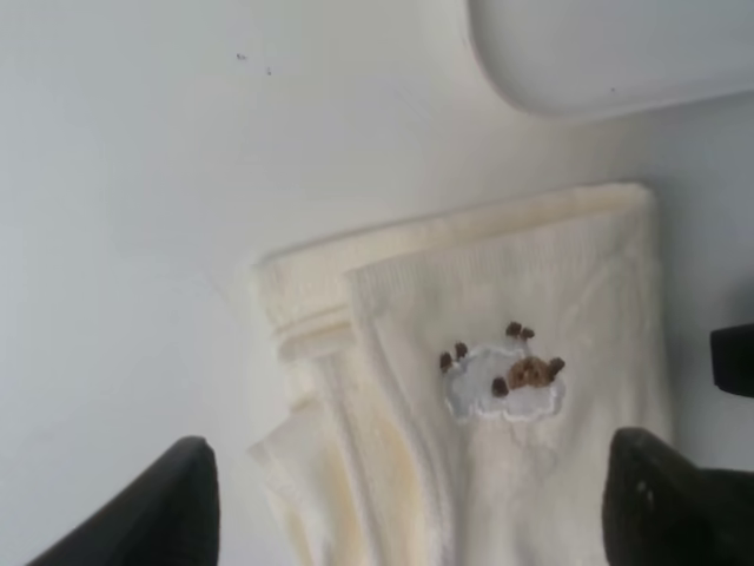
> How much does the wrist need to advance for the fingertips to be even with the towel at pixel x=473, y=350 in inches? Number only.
4.3
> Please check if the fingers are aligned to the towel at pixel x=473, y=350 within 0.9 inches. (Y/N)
N
